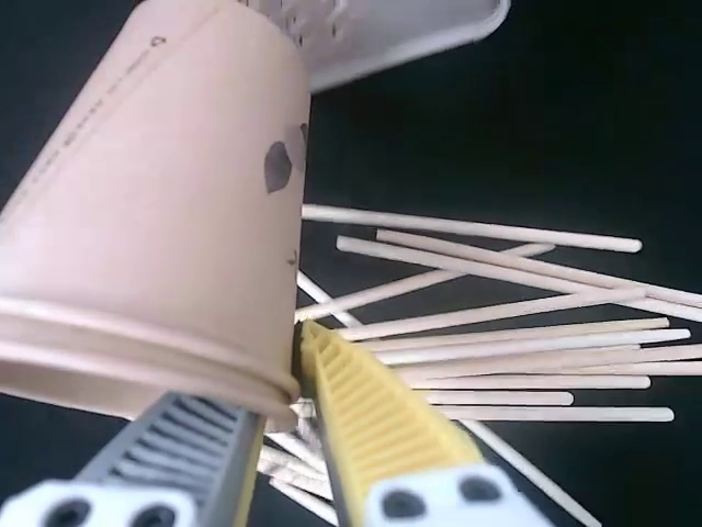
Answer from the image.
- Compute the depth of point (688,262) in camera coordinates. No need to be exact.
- about 0.23 m
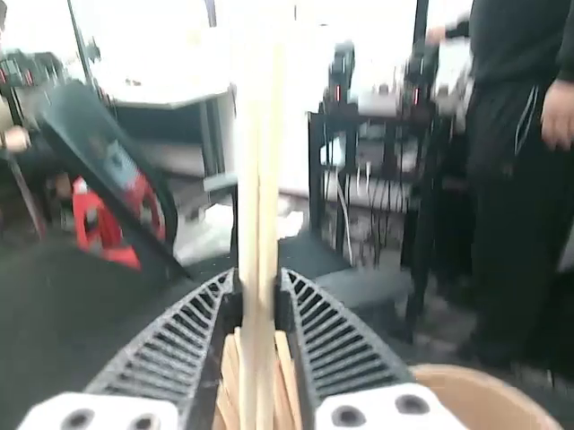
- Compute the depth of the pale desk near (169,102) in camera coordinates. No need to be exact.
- about 1.77 m
